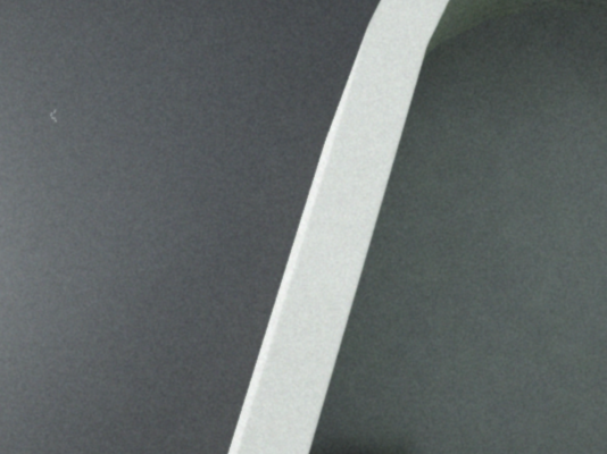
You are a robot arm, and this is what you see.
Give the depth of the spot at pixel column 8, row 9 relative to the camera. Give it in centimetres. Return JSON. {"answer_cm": 10.4}
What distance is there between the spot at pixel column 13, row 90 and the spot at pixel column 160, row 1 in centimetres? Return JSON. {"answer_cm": 2.6}
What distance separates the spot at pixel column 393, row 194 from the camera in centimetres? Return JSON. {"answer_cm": 10.1}
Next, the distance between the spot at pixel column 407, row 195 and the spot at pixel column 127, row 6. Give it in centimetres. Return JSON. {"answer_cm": 5.2}
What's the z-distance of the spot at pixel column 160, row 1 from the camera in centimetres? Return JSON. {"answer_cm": 10.6}
